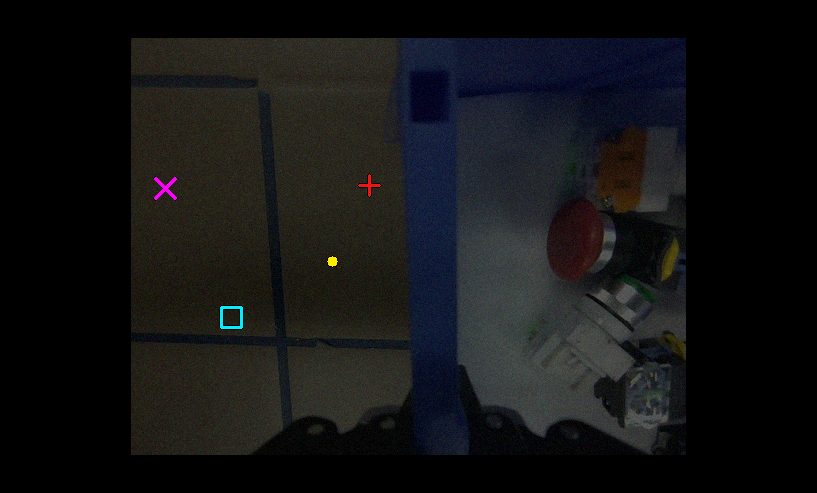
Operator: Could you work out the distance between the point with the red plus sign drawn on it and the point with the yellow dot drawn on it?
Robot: 7.9 centimeters
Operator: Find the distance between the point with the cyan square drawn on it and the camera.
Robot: 39.1 centimeters
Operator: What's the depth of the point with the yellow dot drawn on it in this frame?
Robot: 37.6 centimeters
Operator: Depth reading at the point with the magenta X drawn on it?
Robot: 36.5 centimeters
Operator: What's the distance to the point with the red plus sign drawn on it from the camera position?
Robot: 35.9 centimeters
